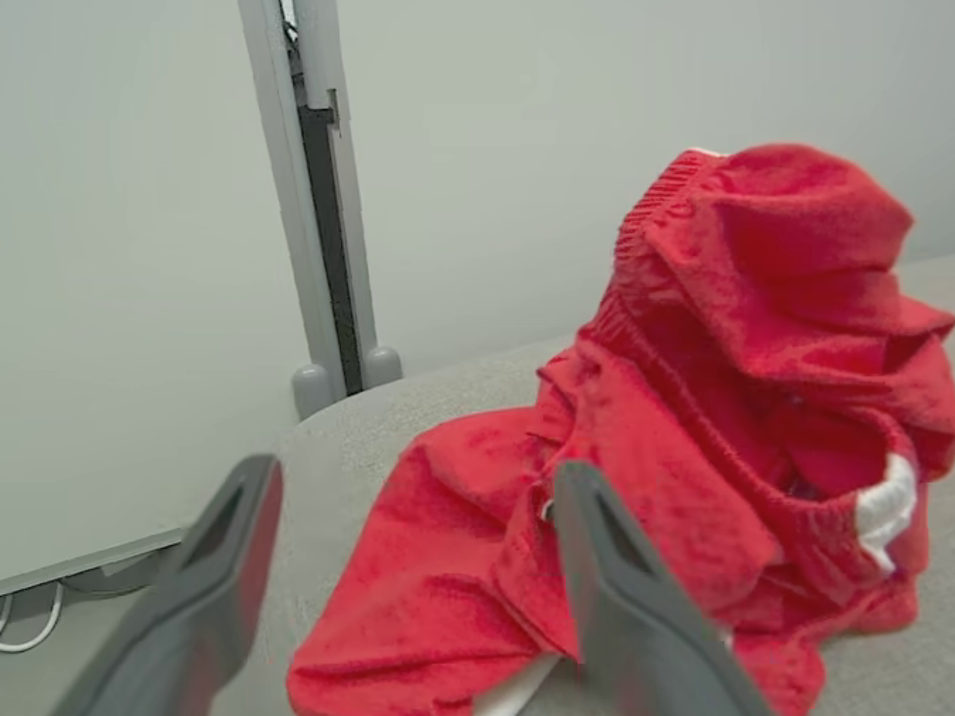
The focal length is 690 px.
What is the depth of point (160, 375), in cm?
67.8
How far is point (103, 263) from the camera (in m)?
0.606
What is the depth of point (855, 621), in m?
0.249
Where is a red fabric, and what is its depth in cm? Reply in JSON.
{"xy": [753, 372], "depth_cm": 20.7}
